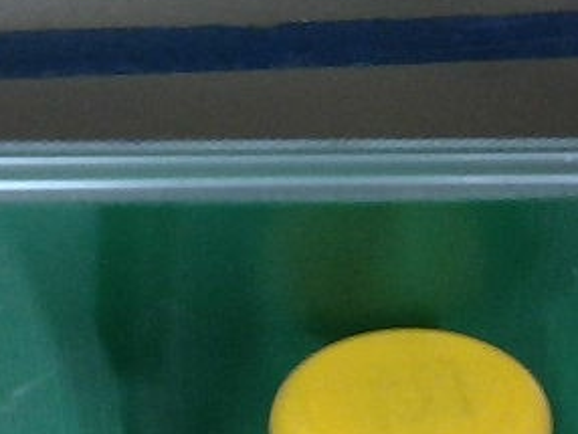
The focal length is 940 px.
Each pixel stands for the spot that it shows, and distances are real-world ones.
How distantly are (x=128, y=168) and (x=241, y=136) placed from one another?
6.6 cm

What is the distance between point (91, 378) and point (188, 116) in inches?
2.85

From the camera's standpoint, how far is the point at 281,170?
144mm

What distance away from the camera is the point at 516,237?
0.15 metres

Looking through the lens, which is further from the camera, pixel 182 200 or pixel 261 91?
pixel 261 91

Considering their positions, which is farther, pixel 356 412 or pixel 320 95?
pixel 320 95

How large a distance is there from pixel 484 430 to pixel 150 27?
0.361ft

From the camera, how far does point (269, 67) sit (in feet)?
0.67

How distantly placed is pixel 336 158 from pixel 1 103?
8.9 cm

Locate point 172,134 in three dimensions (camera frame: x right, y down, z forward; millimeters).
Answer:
(-25, -18, 206)

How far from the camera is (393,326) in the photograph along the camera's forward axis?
0.15 meters

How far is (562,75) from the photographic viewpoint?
0.21 m

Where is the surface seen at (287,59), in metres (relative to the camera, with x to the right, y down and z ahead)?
(0.000, -0.034, 0.202)

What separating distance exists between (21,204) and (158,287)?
0.95 inches

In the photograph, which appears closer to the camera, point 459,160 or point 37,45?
point 459,160

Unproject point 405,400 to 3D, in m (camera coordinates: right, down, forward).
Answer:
(0.018, 0.028, 0.142)

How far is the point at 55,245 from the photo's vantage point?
0.14m

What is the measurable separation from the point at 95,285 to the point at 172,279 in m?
0.01

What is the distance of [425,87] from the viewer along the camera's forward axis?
206 millimetres

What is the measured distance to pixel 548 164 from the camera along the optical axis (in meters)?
0.15

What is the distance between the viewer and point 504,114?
209 millimetres
